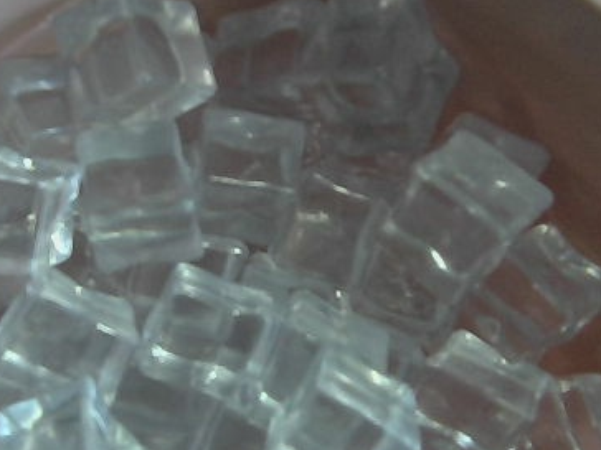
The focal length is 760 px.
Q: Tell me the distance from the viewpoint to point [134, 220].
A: ~152 mm
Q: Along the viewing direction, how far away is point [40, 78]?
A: ~145 mm
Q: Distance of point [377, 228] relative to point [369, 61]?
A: ~35 mm
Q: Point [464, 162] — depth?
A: ~153 mm
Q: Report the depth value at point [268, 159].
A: ~160 mm
